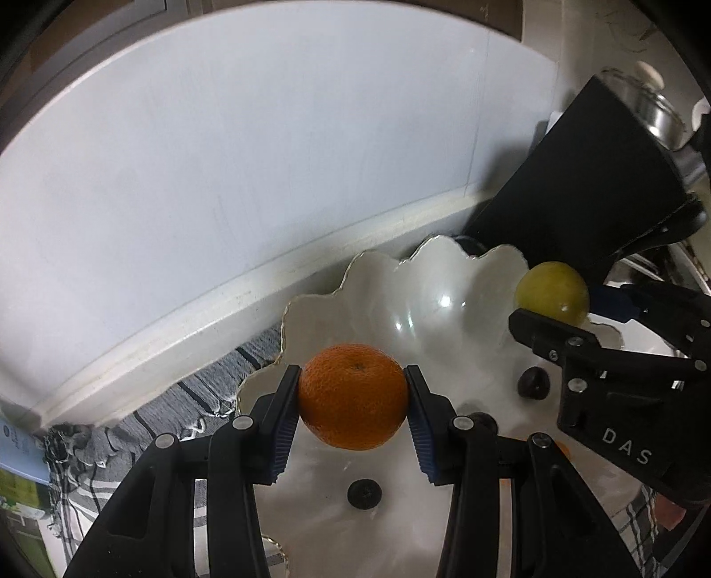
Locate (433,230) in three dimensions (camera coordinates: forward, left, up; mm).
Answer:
(271, -85, 75)

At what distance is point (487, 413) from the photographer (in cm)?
18.0

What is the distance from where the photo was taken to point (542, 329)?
107mm

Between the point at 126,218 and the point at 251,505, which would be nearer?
the point at 251,505

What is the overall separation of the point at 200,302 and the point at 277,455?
171mm

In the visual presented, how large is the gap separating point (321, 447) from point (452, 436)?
12.2 cm

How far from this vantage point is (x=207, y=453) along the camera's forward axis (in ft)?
0.208

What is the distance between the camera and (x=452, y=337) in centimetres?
21.5

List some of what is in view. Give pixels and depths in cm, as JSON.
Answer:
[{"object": "checked cloth", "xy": [147, 427], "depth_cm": 17.8}, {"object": "yellow-green fruit", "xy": [551, 291], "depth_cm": 11.3}, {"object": "white scalloped bowl", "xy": [445, 285], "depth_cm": 21.0}]

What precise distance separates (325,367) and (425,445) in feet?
0.152

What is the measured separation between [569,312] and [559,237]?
0.370ft

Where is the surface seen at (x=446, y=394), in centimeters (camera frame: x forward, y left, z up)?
(19.3, -7.2, -7.1)

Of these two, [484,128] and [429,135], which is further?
[484,128]

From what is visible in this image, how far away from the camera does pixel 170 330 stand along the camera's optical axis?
190mm

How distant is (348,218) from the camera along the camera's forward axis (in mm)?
227

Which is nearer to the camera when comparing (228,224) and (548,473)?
(548,473)

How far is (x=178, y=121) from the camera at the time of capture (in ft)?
0.331

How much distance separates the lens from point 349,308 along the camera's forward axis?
19.2cm
